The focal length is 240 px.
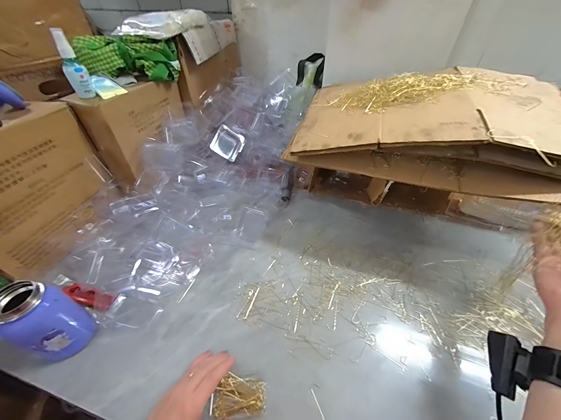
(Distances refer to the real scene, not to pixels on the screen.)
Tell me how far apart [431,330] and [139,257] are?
0.594 meters

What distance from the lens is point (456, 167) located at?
0.453m

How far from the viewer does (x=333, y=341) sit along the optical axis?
1.340ft

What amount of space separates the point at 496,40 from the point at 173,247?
42.66 inches

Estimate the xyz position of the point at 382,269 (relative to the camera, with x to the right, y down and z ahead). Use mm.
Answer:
(224, 130, 520)

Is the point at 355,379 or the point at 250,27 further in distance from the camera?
the point at 250,27

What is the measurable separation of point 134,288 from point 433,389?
551mm

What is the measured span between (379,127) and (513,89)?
1.068ft

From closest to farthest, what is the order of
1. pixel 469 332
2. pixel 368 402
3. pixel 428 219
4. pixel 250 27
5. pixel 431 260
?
pixel 368 402 → pixel 469 332 → pixel 431 260 → pixel 428 219 → pixel 250 27

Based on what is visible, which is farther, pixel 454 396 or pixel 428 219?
pixel 428 219

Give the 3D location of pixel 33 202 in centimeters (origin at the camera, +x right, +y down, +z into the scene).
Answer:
(-48.9, -1.5, 46.8)

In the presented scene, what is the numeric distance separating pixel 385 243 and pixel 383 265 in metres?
0.065

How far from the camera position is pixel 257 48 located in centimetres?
89.0

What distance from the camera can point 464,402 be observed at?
1.145 ft

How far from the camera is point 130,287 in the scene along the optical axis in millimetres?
470

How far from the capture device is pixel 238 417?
328mm

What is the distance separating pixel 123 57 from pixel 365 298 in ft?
2.673

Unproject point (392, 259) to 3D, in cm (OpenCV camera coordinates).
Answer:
(25.3, 11.2, 53.7)

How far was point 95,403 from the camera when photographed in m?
0.343

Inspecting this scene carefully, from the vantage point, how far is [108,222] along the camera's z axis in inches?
23.01

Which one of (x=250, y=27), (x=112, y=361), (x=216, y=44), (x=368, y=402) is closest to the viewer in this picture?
(x=368, y=402)

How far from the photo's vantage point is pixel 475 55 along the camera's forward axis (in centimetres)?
74.6

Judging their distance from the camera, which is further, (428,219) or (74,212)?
(428,219)
